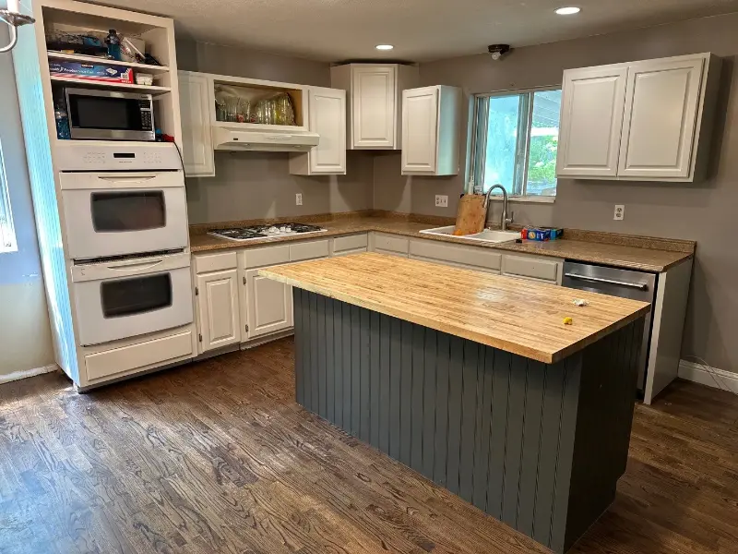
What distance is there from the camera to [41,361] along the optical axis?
356cm

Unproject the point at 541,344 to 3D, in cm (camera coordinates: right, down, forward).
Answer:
(55, 22, 163)

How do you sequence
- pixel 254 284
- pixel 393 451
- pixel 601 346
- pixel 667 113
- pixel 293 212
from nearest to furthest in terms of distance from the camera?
pixel 601 346, pixel 393 451, pixel 667 113, pixel 254 284, pixel 293 212

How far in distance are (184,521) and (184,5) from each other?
8.80 ft

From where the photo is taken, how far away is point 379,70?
445 cm

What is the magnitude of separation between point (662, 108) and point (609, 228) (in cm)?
93

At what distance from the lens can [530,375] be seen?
1.90 meters

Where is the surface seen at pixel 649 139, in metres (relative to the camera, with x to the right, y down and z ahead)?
(1.71, -0.84, 3.11)

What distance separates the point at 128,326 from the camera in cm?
325

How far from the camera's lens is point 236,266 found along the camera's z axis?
373cm

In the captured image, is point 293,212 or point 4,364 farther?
point 293,212

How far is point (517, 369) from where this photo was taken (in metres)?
1.94

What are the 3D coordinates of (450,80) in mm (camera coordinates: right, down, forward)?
(715, -1717, 4465)

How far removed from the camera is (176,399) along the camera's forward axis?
319 centimetres

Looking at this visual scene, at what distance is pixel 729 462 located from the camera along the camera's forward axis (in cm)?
254

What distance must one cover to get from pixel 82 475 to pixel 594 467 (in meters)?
2.28

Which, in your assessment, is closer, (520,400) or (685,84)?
(520,400)

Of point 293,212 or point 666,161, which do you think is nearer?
point 666,161

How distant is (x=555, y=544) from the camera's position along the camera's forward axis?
1.93m

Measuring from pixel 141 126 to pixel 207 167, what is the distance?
0.65 meters

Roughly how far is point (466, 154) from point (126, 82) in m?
2.70

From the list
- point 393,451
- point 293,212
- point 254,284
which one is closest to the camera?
point 393,451

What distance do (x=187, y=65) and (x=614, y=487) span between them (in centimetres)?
385
